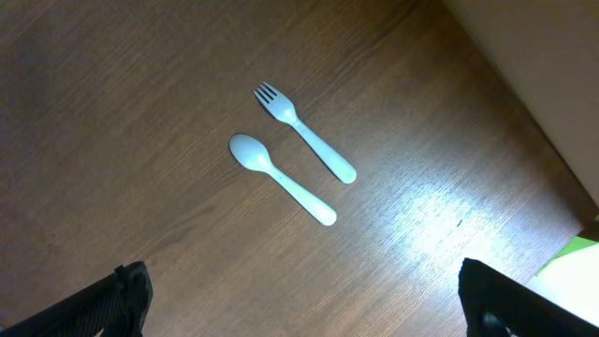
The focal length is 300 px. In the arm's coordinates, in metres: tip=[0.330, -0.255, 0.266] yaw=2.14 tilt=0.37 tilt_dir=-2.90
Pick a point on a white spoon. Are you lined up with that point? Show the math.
White spoon: at (248, 150)
Where the gripper would land: (269, 179)
Offset right in the image ≈ -0.024 m
Offset up in the image ≈ 0.035 m
Image right, in the arm's axes = (cos(yaw), sin(yaw)) = (cos(2.14), sin(2.14)) = (-0.539, 0.842)
Image up, in the arm's axes = (-sin(yaw), cos(yaw)) = (-0.842, -0.539)
Move = offset right × image right + offset up × image up = -0.024 × (-0.539, 0.842) + 0.035 × (-0.842, -0.539) = (-0.017, -0.039) m
Goal = tip + move = (0.330, -0.255) + (-0.017, -0.039) = (0.313, -0.294) m
Distance to move = √((-0.017)² + (-0.039)²) = 0.043 m
Lined up (within 0.02 m)? 0.043 ≥ 0.02, so no
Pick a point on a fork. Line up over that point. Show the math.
Fork: at (273, 99)
Where the gripper would land: (269, 179)
Offset right in the image ≈ 0.005 m
Offset up in the image ≈ 0.094 m
Image right, in the arm's axes = (cos(yaw), sin(yaw)) = (cos(2.14), sin(2.14)) = (-0.539, 0.842)
Image up, in the arm's axes = (-sin(yaw), cos(yaw)) = (-0.842, -0.539)
Move = offset right × image right + offset up × image up = 0.005 × (-0.539, 0.842) + 0.094 × (-0.842, -0.539) = (-0.082, -0.046) m
Goal = tip + move = (0.330, -0.255) + (-0.082, -0.046) = (0.248, -0.301) m
Distance to move = √((-0.082)² + (-0.046)²) = 0.094 m
Lined up to begin with (within 0.02 m)? 0.094 ≥ 0.02, so no
